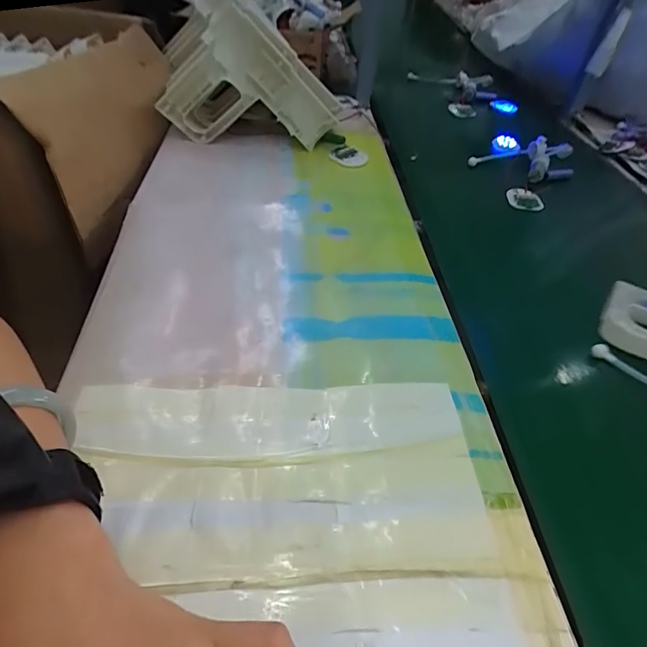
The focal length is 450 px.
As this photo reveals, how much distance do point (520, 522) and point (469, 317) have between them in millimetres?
1198

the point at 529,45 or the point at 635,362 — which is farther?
the point at 529,45

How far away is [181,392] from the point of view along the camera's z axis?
14.18 inches

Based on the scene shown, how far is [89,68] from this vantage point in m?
0.521

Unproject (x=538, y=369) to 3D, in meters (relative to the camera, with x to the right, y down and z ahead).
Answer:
(0.701, 0.149, 1.459)

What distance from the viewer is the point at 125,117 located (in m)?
0.543

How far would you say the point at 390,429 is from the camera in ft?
1.128

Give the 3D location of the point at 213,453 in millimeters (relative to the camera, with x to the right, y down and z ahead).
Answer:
(-79, 93, 323)

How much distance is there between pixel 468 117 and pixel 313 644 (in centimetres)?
88.4

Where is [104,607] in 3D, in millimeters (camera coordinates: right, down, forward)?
(-86, 112, 176)

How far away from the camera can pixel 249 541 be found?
28.4 centimetres

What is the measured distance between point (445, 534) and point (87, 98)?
1.926 ft

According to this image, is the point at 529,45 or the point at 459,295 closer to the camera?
the point at 529,45

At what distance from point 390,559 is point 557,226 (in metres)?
1.032

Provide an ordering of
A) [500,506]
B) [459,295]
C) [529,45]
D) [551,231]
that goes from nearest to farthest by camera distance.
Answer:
[500,506] < [529,45] < [551,231] < [459,295]

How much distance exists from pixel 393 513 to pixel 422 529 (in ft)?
0.067

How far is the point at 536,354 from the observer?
4.711 feet

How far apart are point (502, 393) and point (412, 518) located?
138.7cm

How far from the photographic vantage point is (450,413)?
356mm

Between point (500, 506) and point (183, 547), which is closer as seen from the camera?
point (183, 547)

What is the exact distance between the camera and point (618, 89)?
83.7cm

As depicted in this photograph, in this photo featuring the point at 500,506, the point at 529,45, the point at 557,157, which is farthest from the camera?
the point at 529,45

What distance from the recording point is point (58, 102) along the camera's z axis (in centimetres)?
55.4
